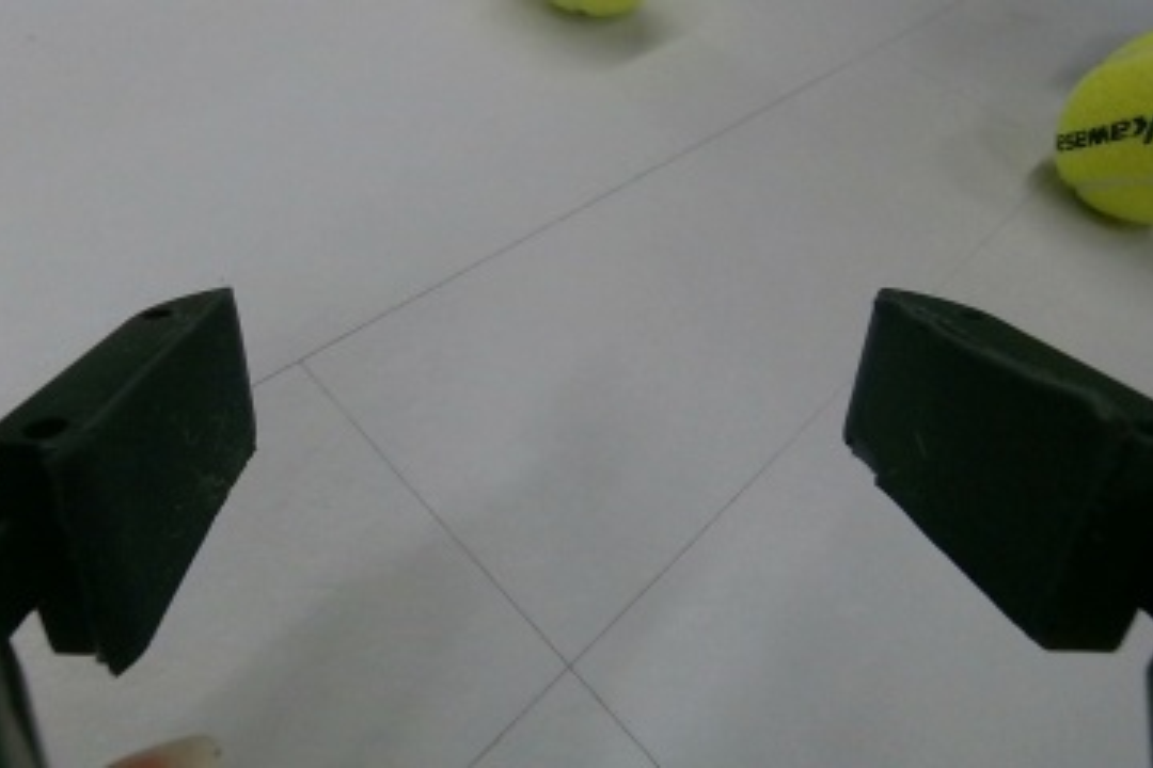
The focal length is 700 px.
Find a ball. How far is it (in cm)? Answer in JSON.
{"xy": [1122, 129], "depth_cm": 22.9}
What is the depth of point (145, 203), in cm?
19.1
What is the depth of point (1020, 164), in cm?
27.6
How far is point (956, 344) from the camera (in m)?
0.078
